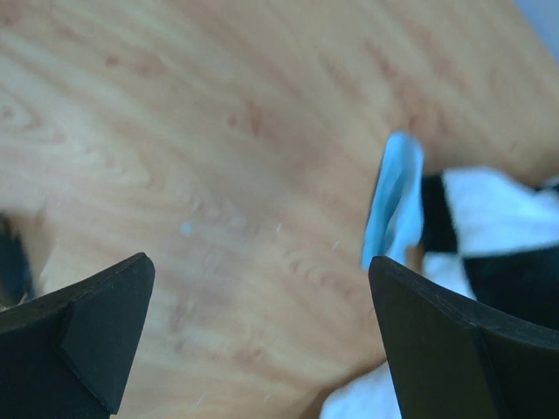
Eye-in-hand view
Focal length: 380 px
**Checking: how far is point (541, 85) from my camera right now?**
Roughly 0.422 meters.

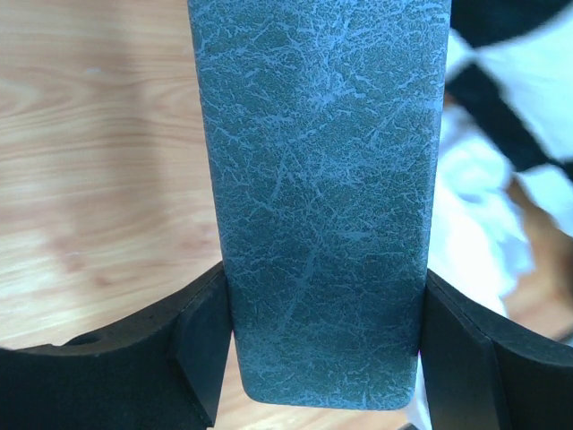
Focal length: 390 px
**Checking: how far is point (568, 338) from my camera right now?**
Roughly 0.581 meters.

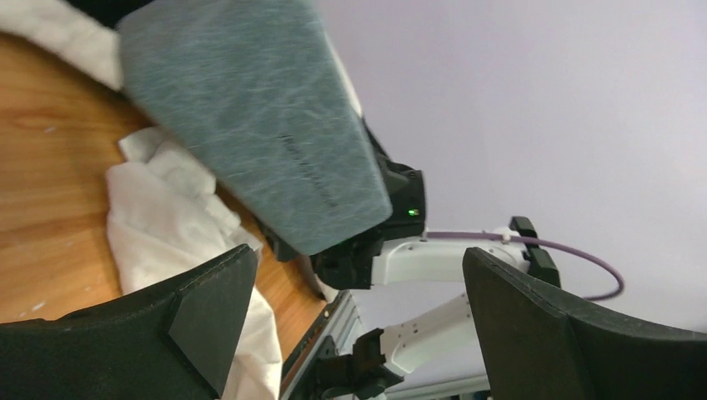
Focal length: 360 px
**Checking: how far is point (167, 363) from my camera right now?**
Roughly 0.082 meters.

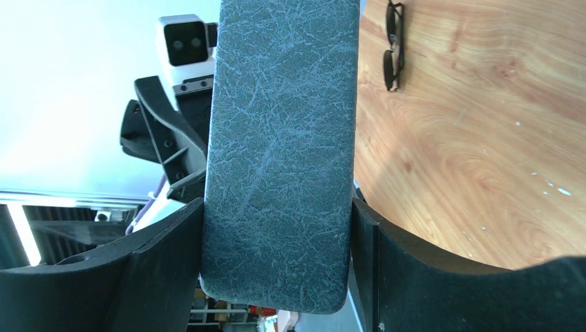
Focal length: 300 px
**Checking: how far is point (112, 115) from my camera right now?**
Roughly 0.725 meters.

